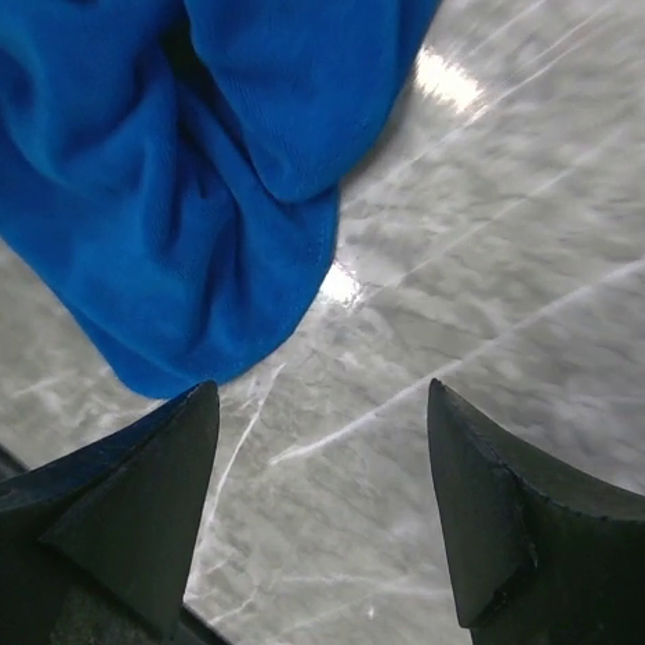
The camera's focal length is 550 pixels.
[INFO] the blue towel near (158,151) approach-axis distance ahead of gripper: 3.6 inches
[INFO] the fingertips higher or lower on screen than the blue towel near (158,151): Lower
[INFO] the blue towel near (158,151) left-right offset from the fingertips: Left: 2.4 inches
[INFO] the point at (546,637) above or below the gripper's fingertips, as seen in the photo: Below
